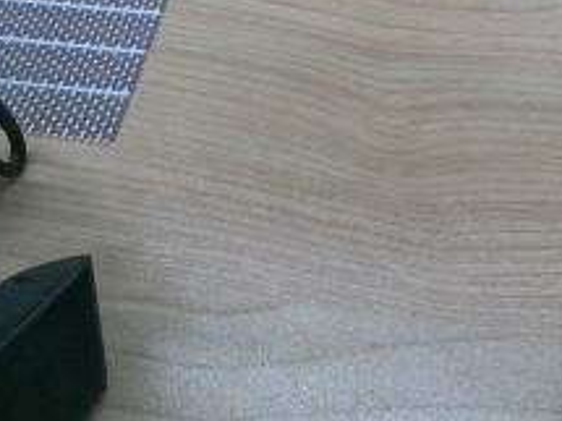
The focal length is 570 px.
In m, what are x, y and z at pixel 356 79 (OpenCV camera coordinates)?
(0.017, -0.029, 0.128)

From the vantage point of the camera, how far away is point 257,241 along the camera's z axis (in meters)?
0.109

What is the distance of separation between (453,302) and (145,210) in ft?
0.202

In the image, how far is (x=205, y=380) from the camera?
0.097m

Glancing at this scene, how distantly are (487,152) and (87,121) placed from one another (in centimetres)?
8.5

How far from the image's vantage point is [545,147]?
0.382 ft

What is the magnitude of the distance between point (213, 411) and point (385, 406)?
2.9 cm

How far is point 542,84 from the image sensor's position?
0.410 ft

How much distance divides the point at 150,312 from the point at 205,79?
55 mm

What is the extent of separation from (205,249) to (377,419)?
0.145 ft

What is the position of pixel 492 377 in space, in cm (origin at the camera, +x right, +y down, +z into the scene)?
(3.6, 2.9, 9.4)

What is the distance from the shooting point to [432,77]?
5.01 inches

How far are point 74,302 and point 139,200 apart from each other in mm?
40

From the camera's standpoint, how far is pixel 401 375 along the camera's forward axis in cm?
9.5

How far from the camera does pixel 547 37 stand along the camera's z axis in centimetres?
13.2

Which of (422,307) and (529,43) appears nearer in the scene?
(422,307)

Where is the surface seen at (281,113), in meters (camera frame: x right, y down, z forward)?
(0.000, -0.021, 0.124)

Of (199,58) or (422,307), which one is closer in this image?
(422,307)

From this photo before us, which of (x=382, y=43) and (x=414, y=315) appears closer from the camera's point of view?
(x=414, y=315)

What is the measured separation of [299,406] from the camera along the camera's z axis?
0.094 m

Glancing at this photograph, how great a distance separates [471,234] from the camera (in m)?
0.107
